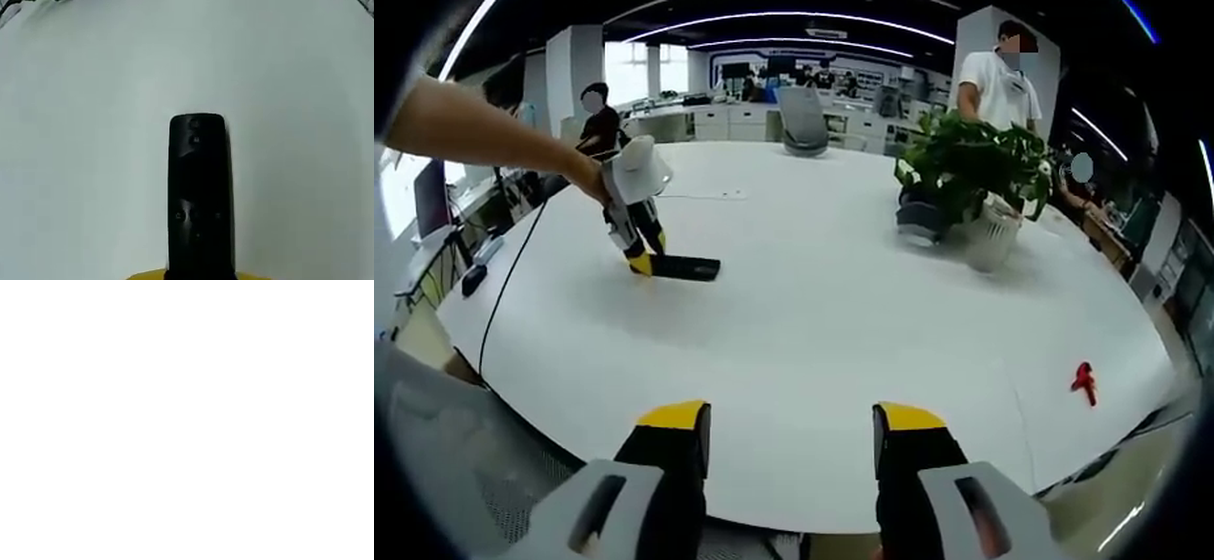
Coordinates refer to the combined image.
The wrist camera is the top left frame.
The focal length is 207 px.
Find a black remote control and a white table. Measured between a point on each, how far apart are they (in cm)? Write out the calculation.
Black remote control: pixel (198, 213), depth ≈ 11.5 cm
White table: pixel (57, 134), depth ≈ 15.5 cm
Difference in the image plane ≈ 14.6 cm
Depth difference = 15.5 - 11.5 = 4.0 cm
Total distance = sqrt(difference in the image plane^2 + depth difference^2) = sqrt(14.6^2 + 4.0^2) = 15.1 cm
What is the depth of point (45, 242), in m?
0.131
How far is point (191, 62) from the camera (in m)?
0.165
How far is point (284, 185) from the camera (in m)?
0.136
